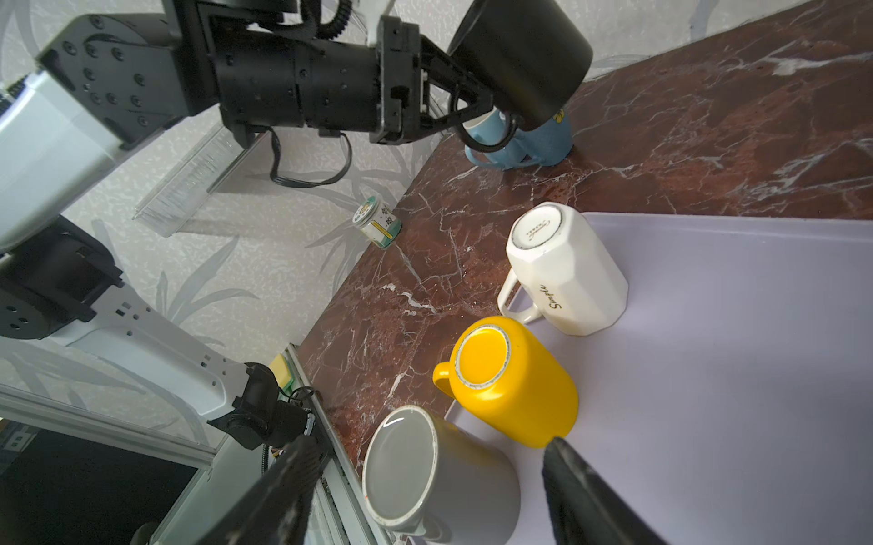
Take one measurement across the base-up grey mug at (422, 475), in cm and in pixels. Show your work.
Actual size ≈ 13.4 cm
Opposite edges: (367, 453), (518, 513)
Size in the image = √((518 - 367)² + (513 - 453)²) = 162 px
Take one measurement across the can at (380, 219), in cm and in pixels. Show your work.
Actual size ≈ 7.7 cm
Opposite edges: (365, 234), (390, 210)
Size in the image = √((390 - 365)² + (234 - 210)²) = 35 px
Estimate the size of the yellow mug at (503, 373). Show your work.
Actual size ≈ 11.9 cm
Opposite edges: (458, 339), (572, 426)
Size in the image = √((572 - 458)² + (426 - 339)²) = 143 px
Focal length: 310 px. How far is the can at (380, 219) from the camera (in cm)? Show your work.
Depth = focal length × actual size / size in the image = 310 × 7.7 / 35 = 68.2 cm
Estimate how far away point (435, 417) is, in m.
0.233
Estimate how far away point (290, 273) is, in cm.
78.2
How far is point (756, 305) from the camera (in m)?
0.229
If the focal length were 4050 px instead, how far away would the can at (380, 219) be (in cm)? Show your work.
Depth = focal length × actual size / size in the image = 4050 × 7.7 / 35 = 891.0 cm
